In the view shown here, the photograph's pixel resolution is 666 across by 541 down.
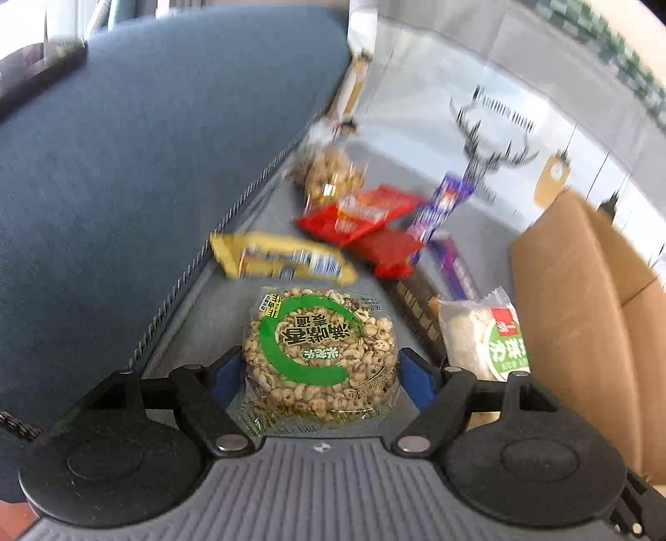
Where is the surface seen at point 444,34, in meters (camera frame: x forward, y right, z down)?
(0.371, 0.203, -0.412)

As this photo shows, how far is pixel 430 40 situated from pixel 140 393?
0.583 m

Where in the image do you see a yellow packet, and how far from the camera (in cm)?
(283, 260), 23.1 cm

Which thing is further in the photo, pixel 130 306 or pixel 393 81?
pixel 393 81

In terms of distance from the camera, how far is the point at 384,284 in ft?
0.894

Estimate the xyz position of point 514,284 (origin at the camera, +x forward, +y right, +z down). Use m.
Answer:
(0.340, 0.241, 0.008)

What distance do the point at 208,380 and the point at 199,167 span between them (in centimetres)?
11.6

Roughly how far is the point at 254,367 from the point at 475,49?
575mm

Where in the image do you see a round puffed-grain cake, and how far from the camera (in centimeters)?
(319,354), 12.9 centimeters

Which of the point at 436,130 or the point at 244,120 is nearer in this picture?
the point at 244,120

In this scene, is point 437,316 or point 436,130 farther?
point 436,130

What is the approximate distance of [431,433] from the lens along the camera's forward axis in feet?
0.207

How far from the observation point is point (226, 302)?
221mm

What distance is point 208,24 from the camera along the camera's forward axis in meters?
0.149

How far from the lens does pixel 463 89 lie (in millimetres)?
421

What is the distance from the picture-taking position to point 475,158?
0.464 meters

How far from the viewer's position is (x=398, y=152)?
1.411 feet

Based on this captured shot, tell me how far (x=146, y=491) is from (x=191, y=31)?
0.736 ft

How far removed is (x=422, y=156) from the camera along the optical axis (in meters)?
0.446
